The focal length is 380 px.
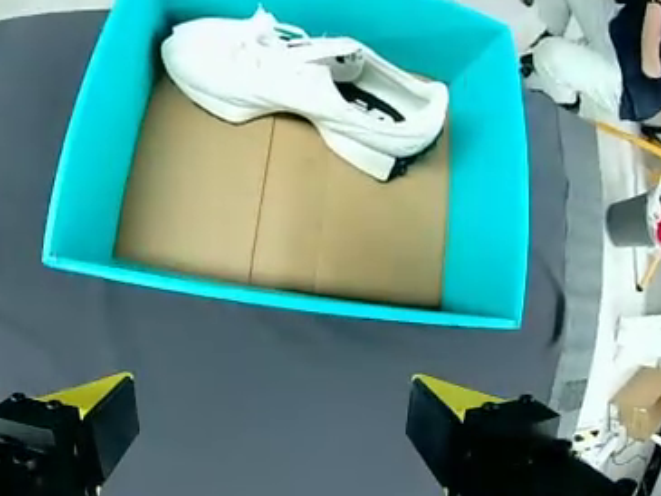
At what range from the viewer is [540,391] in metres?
0.455

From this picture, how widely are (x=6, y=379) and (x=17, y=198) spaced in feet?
0.704

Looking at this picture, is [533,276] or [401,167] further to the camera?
[533,276]

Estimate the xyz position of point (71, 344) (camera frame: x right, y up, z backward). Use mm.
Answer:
(-269, -105, -324)

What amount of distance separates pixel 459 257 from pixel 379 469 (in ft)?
0.850

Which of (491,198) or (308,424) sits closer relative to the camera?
(491,198)

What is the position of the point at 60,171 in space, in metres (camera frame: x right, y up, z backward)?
(-0.187, 0.055, -0.214)

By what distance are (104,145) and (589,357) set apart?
0.692m

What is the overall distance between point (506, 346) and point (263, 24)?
455 millimetres

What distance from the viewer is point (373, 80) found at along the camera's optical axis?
35.9 cm

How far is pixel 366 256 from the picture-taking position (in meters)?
0.399

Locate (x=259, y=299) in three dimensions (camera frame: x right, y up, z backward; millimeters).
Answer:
(-45, -33, -240)

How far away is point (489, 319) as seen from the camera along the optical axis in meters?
0.279

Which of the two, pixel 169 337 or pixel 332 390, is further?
pixel 332 390

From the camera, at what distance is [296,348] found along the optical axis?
380 mm

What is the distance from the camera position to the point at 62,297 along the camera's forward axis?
32.6cm

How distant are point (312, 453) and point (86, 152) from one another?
371mm

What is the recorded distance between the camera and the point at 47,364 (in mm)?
315

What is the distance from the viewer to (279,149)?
0.387 m

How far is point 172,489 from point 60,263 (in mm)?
292

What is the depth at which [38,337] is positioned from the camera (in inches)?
12.41
